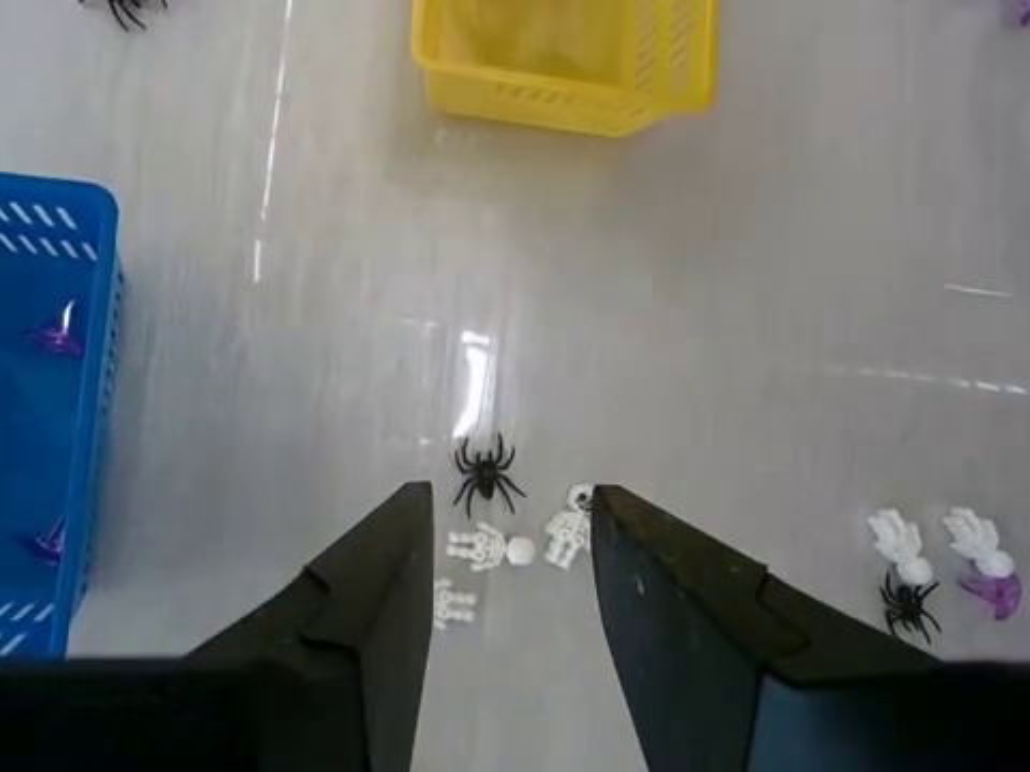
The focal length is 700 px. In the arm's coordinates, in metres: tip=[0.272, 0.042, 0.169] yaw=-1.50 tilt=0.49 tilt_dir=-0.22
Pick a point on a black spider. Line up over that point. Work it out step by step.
Black spider: at (481, 470)
Where the gripper would land: (416, 492)
Gap right in the image ≈ 0.027 m
Gap up in the image ≈ 0.009 m
Image right, in the arm's axes = (cos(yaw), sin(yaw)) = (cos(-1.50), sin(-1.50)) = (0.071, -0.997)
Image up, in the arm's axes = (-sin(yaw), cos(yaw)) = (0.997, 0.071)
Move = gap right × image right + gap up × image up = 0.027 × (0.071, -0.997) + 0.009 × (0.997, 0.071) = (0.011, -0.026) m
Target = tip + move = (0.272, 0.042) + (0.011, -0.026) = (0.283, 0.016) m
Distance to move = √(0.011² + (-0.026)²) = 0.028 m
Already lined up (within 0.02 m)? 0.028 ≥ 0.02, so no
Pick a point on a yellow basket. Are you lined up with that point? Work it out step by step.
Yellow basket: at (621, 61)
Where the gripper would land: (416, 492)
Gap right in the image ≈ 0.090 m
Gap up in the image ≈ 0.188 m
Image right, in the arm's axes = (cos(yaw), sin(yaw)) = (cos(-1.50), sin(-1.50)) = (0.071, -0.997)
Image up, in the arm's axes = (-sin(yaw), cos(yaw)) = (0.997, 0.071)
Move = gap right × image right + gap up × image up = 0.090 × (0.071, -0.997) + 0.188 × (0.997, 0.071) = (0.194, -0.076) m
Target = tip + move = (0.272, 0.042) + (0.194, -0.076) = (0.466, -0.034) m
Distance to move = √(0.194² + (-0.076)²) = 0.208 m
Lined up (within 0.02 m)? 0.208 ≥ 0.02, so no
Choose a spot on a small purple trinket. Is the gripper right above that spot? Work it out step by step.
Small purple trinket: at (52, 335)
Where the gripper would land: (416, 492)
Gap right in the image ≈ -0.138 m
Gap up in the image ≈ 0.060 m
Image right, in the arm's axes = (cos(yaw), sin(yaw)) = (cos(-1.50), sin(-1.50)) = (0.071, -0.997)
Image up, in the arm's axes = (-sin(yaw), cos(yaw)) = (0.997, 0.071)
Move = gap right × image right + gap up × image up = -0.138 × (0.071, -0.997) + 0.060 × (0.997, 0.071) = (0.050, 0.142) m
Target = tip + move = (0.272, 0.042) + (0.050, 0.142) = (0.322, 0.184) m
Distance to move = √(0.050² + 0.142²) = 0.151 m
Lined up (within 0.02 m)? 0.151 ≥ 0.02, so no
